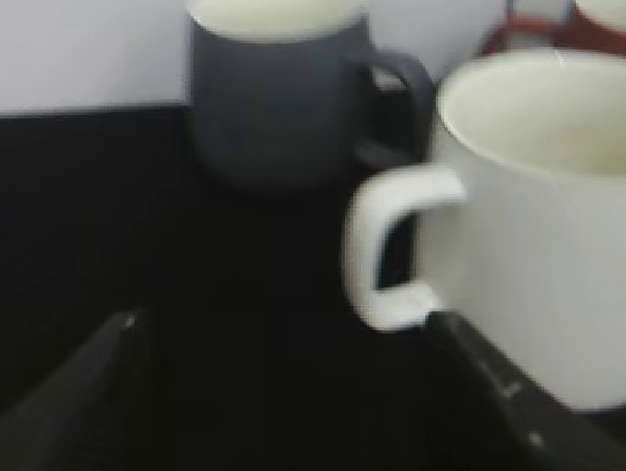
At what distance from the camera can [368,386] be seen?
238 mm

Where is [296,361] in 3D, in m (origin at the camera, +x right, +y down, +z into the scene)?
(-0.006, 0.042, 0.246)

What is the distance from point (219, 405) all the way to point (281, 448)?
0.03 m

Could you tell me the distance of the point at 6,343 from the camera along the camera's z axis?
0.26 m

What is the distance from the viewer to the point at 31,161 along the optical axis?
347 mm

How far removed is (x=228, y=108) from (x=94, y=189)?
0.08m

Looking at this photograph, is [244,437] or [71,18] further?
[71,18]

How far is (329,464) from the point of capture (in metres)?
0.22

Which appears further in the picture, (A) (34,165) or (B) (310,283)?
(A) (34,165)

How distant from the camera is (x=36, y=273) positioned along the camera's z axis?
28.6 centimetres

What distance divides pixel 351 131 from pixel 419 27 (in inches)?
5.29

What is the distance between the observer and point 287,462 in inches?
8.58

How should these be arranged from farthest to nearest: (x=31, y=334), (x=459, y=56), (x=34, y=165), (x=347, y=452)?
(x=459, y=56) > (x=34, y=165) > (x=31, y=334) > (x=347, y=452)

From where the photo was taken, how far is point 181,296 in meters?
0.27

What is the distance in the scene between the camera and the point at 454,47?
43.2 cm

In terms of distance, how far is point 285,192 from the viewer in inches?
12.23

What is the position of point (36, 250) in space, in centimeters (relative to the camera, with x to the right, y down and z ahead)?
(-11.5, 0.6, 29.6)

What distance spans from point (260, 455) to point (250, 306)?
2.33 inches

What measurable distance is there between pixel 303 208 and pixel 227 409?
104mm

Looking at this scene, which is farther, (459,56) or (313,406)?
(459,56)

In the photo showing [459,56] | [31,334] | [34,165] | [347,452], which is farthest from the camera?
[459,56]

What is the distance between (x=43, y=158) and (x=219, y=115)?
4.09 inches

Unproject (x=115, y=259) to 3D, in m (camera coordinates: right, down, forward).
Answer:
(-0.080, 0.010, 0.289)
